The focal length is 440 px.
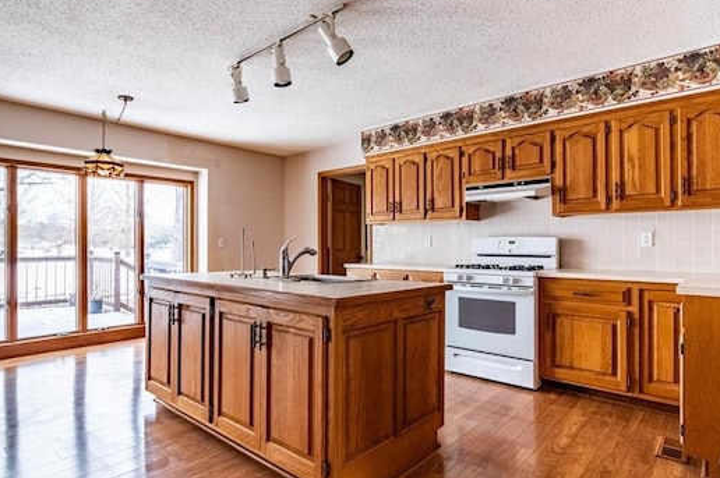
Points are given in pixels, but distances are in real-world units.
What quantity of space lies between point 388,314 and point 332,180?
4.13 metres

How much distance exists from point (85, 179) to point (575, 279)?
4.96 metres

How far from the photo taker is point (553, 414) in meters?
2.92

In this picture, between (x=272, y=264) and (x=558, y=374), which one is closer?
(x=558, y=374)

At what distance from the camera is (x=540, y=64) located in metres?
3.25

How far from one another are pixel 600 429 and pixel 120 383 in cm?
348

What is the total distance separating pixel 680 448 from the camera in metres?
2.42

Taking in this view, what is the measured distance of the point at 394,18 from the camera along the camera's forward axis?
2591mm

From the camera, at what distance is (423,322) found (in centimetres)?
228

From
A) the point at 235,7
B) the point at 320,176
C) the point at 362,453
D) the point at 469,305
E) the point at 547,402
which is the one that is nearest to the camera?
the point at 362,453

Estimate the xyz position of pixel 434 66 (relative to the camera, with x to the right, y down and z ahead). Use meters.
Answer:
(0.55, -1.27, 3.28)

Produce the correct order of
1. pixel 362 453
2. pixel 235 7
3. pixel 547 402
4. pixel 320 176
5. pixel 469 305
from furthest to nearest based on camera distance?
pixel 320 176
pixel 469 305
pixel 547 402
pixel 235 7
pixel 362 453

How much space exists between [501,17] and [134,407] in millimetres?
3421

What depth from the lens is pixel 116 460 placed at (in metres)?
2.24

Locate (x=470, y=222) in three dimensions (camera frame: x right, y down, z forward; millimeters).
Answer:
(1112, -163, 4433)

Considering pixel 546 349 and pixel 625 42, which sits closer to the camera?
pixel 625 42

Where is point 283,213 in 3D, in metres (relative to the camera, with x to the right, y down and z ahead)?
(-1.11, -0.36, 6.40)

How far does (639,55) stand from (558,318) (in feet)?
6.33

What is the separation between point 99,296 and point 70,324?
41 cm

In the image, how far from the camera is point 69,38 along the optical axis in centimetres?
280

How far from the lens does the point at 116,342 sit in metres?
4.92

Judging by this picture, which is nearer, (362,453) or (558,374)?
(362,453)

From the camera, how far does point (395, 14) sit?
8.35 feet
